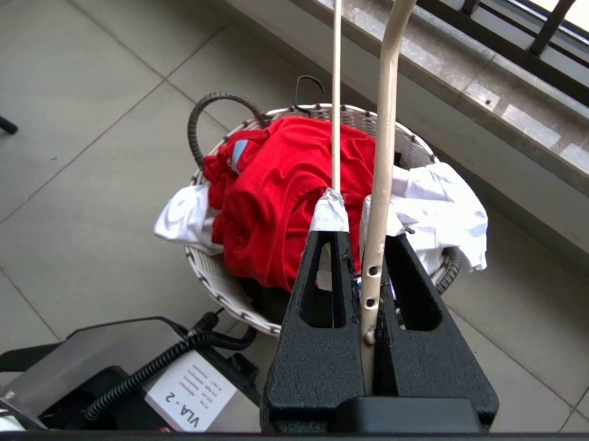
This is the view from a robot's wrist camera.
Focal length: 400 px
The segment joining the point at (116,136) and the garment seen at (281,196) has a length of 29 inches.
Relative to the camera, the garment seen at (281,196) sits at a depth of 18 inches.
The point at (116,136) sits 41 inches from the camera.
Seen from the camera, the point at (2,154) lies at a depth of 42 inches.
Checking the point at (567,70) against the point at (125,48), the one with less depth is the point at (567,70).
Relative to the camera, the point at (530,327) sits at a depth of 30 inches.
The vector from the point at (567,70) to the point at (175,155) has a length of 32 inches.
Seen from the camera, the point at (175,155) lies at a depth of 39 inches.
